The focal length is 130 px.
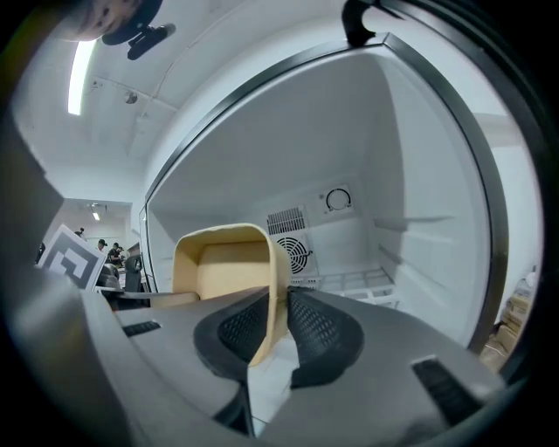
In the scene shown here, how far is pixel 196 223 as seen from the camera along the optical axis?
0.27 metres

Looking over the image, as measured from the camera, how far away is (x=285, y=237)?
0.29m

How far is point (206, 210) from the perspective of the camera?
27.4 centimetres

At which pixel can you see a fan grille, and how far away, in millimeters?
(298,253), 278 millimeters

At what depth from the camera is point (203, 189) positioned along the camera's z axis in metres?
0.19

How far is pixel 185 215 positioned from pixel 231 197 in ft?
0.39

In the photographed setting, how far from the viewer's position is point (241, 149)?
4.96 inches

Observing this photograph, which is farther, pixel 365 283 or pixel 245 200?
pixel 245 200

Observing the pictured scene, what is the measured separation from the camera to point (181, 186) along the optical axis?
0.538 feet

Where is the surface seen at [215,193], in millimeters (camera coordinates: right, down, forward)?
(-111, -49, 209)

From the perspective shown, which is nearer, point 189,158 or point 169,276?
point 189,158

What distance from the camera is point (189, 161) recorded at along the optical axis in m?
0.12

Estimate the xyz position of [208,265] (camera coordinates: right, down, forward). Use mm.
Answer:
(-91, 55, 151)

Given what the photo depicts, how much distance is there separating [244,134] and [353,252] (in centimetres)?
25.5

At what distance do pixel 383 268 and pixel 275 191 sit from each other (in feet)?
0.79

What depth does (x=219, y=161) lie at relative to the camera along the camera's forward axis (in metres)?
0.14

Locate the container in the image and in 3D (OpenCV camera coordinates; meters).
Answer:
(224, 262), at (-0.066, 0.047, 0.145)

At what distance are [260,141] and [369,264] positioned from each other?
26.4 centimetres
